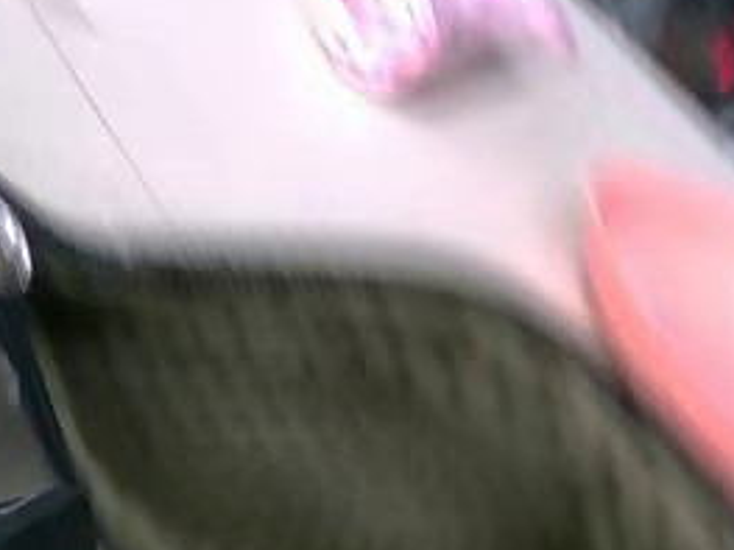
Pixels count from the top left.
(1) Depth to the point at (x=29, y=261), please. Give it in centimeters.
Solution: Depth: 14.9 centimeters.
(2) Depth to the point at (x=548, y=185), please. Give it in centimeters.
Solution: Depth: 44.1 centimeters.
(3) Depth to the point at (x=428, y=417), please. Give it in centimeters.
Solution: Depth: 17.8 centimeters.
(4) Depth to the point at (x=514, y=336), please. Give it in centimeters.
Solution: Depth: 17.4 centimeters.
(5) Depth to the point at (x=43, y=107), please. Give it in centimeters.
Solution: Depth: 32.5 centimeters.
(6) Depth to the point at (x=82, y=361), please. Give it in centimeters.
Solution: Depth: 15.7 centimeters.
